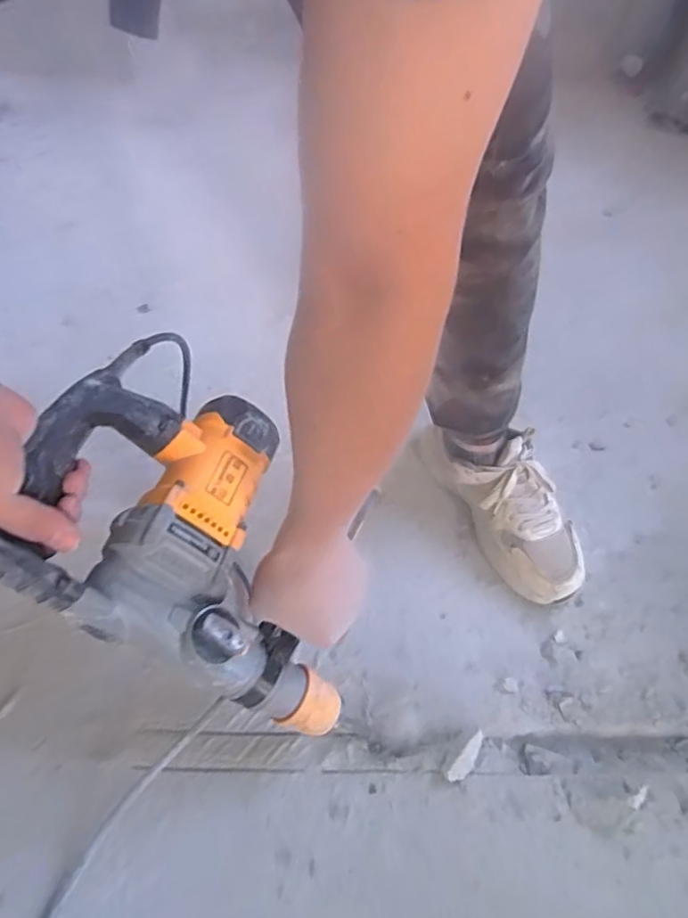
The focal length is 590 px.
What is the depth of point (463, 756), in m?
0.569
